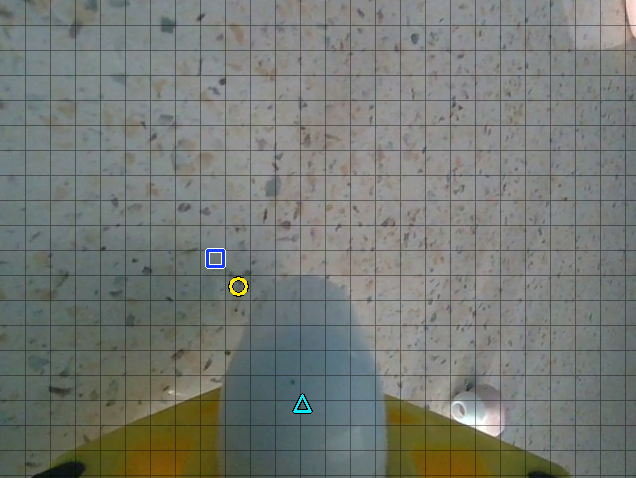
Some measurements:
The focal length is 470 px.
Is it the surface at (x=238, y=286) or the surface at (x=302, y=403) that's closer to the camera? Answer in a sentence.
The surface at (x=302, y=403) is closer.
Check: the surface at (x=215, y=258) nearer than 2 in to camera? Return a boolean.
False
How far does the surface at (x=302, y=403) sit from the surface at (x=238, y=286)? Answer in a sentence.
It comes to 2.2 in.
